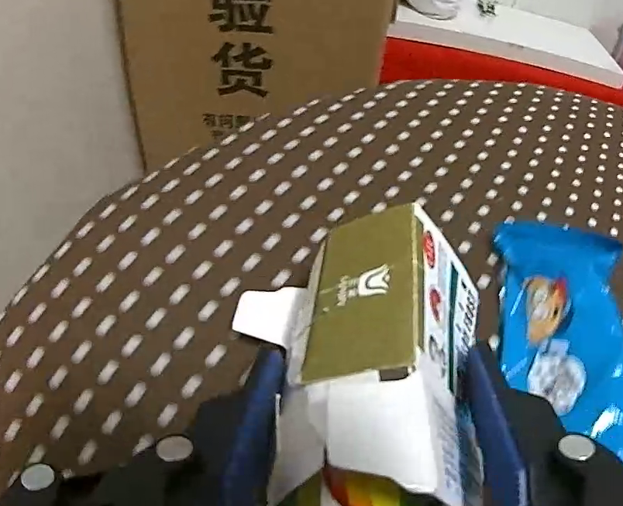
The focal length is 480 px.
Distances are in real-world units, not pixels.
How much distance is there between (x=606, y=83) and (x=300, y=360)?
1263 mm

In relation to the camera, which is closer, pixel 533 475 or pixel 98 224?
pixel 533 475

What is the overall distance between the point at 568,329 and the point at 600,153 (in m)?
0.136

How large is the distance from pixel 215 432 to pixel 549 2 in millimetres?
1513

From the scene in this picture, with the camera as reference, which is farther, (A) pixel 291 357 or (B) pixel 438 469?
(A) pixel 291 357

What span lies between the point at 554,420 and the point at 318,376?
4.9 cm

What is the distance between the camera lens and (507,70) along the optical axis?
1.014 meters

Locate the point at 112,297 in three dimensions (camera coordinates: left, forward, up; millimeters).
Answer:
(67, 151, -15)

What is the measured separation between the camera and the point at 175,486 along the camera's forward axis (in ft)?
0.237

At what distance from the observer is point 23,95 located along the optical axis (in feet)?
1.723

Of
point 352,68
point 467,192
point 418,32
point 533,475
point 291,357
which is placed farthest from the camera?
point 418,32

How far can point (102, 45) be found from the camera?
2.242 feet

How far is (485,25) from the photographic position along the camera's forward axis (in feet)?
3.449

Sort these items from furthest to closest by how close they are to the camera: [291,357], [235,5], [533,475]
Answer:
[235,5]
[291,357]
[533,475]

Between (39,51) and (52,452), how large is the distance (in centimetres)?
60.4

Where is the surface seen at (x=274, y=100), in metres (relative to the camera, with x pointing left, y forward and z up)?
(0.067, 0.785, 0.260)

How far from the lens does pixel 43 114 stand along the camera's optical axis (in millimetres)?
581

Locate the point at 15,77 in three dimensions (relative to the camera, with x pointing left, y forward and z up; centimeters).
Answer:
(38.8, 49.6, 21.6)

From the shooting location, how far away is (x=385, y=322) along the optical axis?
3.93 inches

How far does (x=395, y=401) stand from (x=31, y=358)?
0.118 meters

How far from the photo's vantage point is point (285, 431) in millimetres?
100

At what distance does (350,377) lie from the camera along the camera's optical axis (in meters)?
0.093

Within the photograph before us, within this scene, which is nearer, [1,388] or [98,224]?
[1,388]
